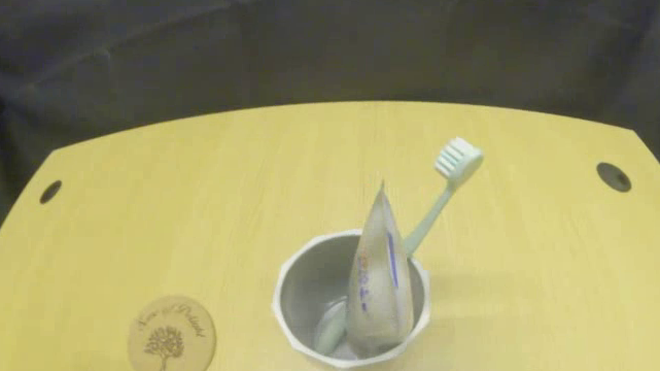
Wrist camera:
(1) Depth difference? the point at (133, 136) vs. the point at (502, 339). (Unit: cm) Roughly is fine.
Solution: That's about 31cm.
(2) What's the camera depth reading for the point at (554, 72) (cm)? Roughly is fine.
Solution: About 40cm.
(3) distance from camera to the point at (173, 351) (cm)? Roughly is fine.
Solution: 22cm.
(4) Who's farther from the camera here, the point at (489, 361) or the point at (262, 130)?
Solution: The farther one is the point at (262, 130).
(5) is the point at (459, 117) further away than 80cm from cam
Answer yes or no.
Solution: no
